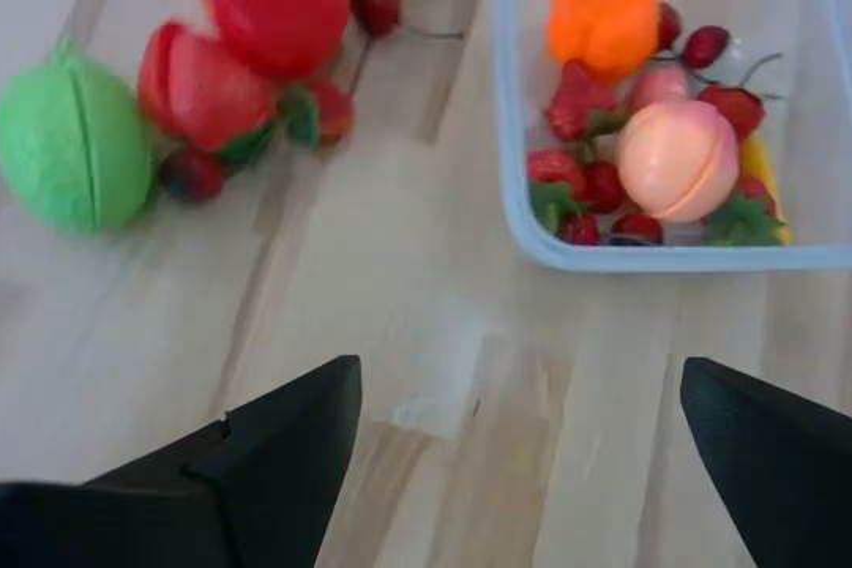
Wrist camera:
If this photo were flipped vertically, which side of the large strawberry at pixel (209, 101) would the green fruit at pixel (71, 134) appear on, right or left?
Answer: left
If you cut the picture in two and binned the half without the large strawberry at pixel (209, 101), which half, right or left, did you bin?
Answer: right
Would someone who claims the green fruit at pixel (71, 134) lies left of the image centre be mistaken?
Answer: no
